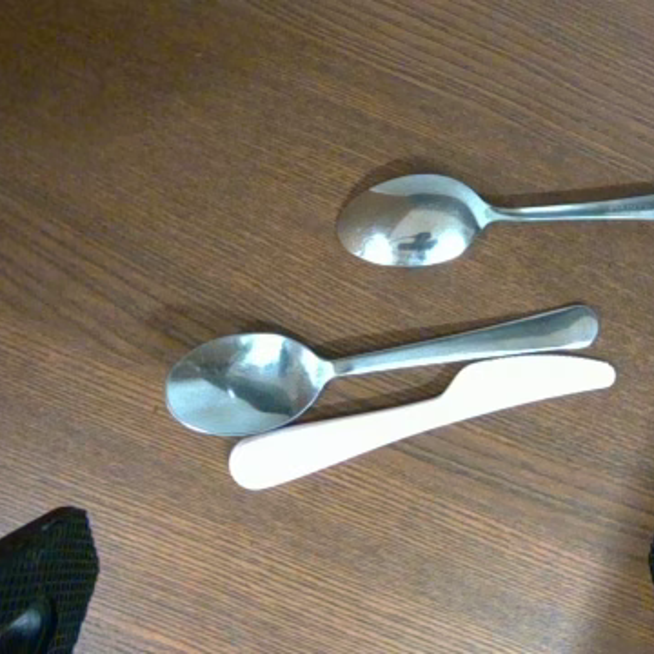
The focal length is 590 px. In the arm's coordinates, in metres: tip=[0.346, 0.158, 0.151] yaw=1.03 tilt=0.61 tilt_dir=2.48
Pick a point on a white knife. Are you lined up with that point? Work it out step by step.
White knife: pixel (289, 453)
Spot straight below the gripper: (344, 462)
Offset right in the image ≈ -0.023 m
Offset up in the image ≈ 0.004 m
Image right, in the arm's axes = (cos(yaw), sin(yaw)) = (cos(1.03), sin(1.03)) = (0.515, 0.857)
Image up, in the arm's axes = (-sin(yaw), cos(yaw)) = (-0.857, 0.515)
Move = offset right × image right + offset up × image up = -0.023 × (0.515, 0.857) + 0.004 × (-0.857, 0.515) = (-0.015, -0.018) m
Goal = tip + move = (0.346, 0.158) + (-0.015, -0.018) = (0.331, 0.140) m
Distance to move = √((-0.015)² + (-0.018)²) = 0.023 m
Lined up (within 0.02 m)? 0.023 ≥ 0.02, so no
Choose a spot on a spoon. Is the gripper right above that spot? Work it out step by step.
Spoon: pixel (409, 224)
Spot straight below the gripper: (344, 462)
Offset right in the image ≈ 0.028 m
Offset up in the image ≈ 0.105 m
Image right, in the arm's axes = (cos(yaw), sin(yaw)) = (cos(1.03), sin(1.03)) = (0.515, 0.857)
Image up, in the arm's axes = (-sin(yaw), cos(yaw)) = (-0.857, 0.515)
Move = offset right × image right + offset up × image up = 0.028 × (0.515, 0.857) + 0.105 × (-0.857, 0.515) = (-0.076, 0.078) m
Goal = tip + move = (0.346, 0.158) + (-0.076, 0.078) = (0.270, 0.236) m
Distance to move = √((-0.076)² + 0.078²) = 0.109 m
Lined up (within 0.02 m)? 0.109 ≥ 0.02, so no
